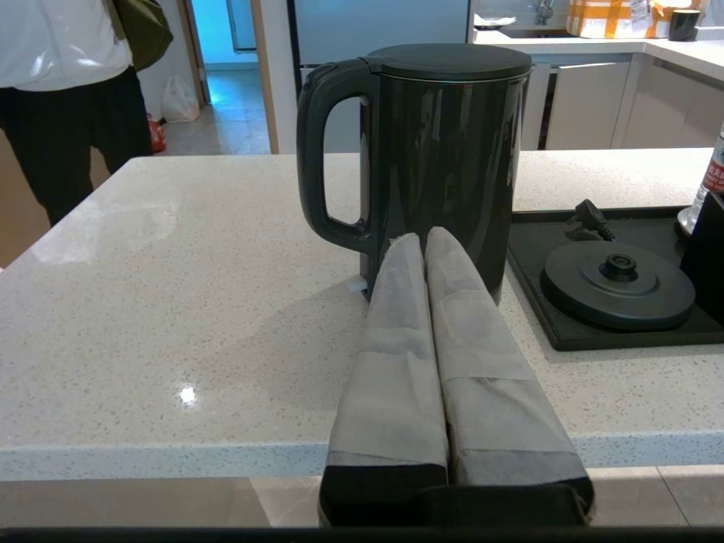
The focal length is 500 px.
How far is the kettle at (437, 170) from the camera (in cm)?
39.3
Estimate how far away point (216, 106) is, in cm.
488.7
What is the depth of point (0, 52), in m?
1.271
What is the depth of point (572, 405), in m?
0.386
